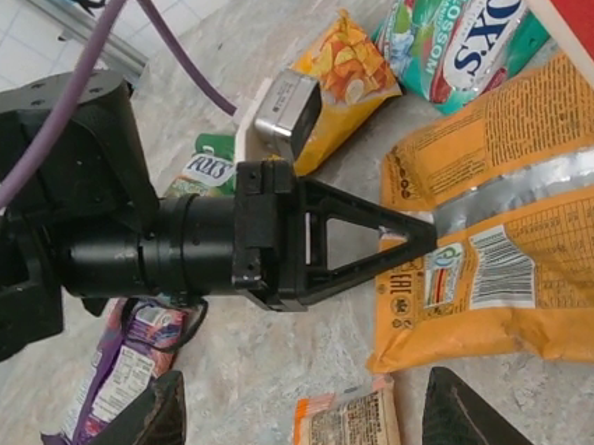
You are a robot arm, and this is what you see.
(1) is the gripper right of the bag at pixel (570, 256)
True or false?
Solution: false
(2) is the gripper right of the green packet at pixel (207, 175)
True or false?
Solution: true
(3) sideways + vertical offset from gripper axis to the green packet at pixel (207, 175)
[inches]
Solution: 3.5 in left and 5.3 in down
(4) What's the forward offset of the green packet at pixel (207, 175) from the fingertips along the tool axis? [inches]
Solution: 15.9 in
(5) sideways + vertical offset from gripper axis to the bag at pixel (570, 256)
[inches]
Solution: 4.5 in right and 2.1 in down
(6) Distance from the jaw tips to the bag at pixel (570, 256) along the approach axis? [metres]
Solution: 0.131 m
